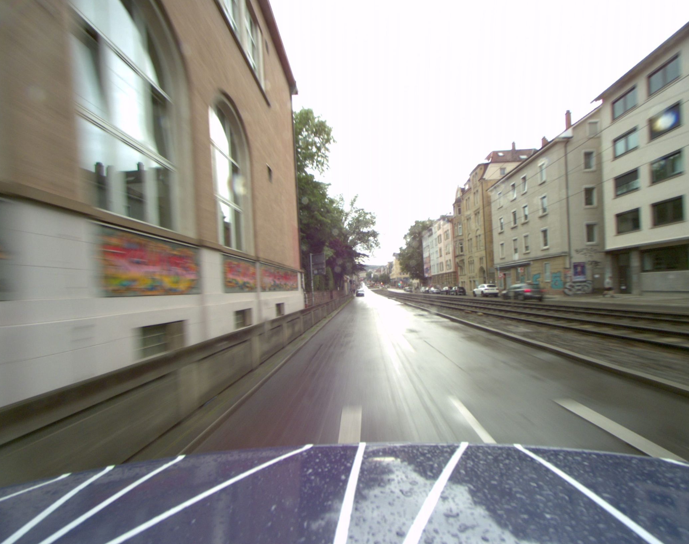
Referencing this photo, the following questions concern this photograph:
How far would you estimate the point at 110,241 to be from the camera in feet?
17.7

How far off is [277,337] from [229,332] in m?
3.05

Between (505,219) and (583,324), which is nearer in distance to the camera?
(583,324)

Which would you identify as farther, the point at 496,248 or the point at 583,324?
the point at 496,248

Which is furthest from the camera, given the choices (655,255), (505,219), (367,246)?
(367,246)

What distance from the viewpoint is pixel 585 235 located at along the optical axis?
88.7ft

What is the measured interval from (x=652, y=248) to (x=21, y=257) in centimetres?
3070

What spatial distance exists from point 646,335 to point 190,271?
12.1m

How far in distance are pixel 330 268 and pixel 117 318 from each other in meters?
37.1

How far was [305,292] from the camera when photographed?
20556mm

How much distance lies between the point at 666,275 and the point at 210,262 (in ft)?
91.4

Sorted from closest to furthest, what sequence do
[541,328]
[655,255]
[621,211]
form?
[541,328]
[655,255]
[621,211]

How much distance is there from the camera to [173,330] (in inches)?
268

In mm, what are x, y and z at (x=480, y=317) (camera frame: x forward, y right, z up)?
(13041, 6095, -2049)

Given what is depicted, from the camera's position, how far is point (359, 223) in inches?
1790

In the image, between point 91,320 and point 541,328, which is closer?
point 91,320

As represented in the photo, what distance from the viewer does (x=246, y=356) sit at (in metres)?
5.24

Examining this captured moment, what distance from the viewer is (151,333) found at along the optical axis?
6389 mm

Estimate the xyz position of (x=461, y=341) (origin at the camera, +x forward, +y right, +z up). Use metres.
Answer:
(8.25, 3.33, -1.97)

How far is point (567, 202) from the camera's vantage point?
2728 centimetres

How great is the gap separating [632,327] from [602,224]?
25.3m

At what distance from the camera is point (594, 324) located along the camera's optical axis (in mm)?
9335

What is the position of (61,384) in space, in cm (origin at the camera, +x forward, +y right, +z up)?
(414, -372, -150)
